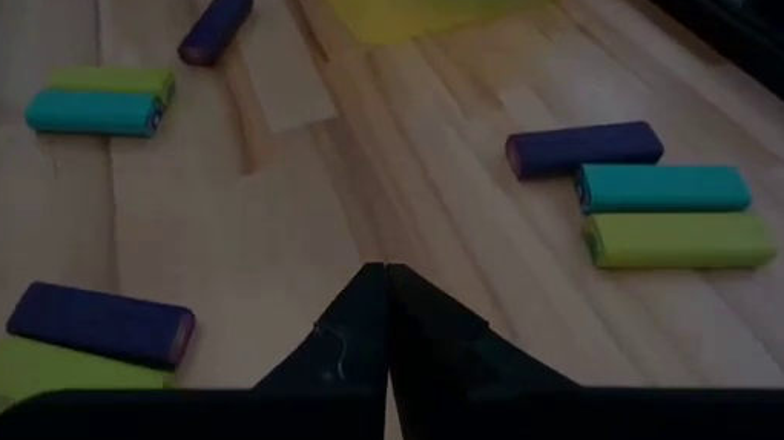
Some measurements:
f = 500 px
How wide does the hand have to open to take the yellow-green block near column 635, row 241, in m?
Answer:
0.025 m.
